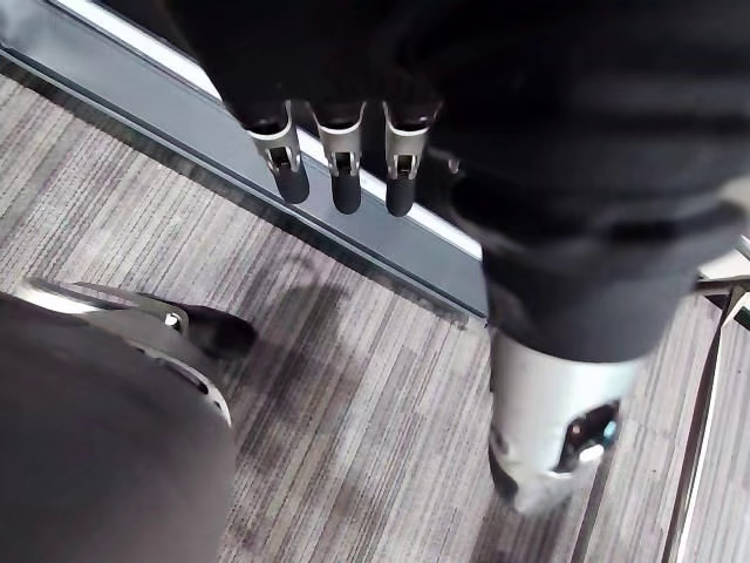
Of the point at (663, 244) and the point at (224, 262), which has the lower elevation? The point at (224, 262) is lower.
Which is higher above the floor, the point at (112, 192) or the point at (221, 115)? The point at (221, 115) is higher.
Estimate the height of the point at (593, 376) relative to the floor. It's 51.6 centimetres up.
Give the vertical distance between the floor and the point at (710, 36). Its height is 55.7 centimetres.
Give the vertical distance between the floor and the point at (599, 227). Its height is 53.8 centimetres.
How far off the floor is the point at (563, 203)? Its height is 53.6 centimetres.
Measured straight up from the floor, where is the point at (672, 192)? Its height is 54.5 centimetres.
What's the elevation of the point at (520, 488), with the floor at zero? Its height is 48.4 centimetres.
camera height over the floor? It's 58.3 centimetres up.
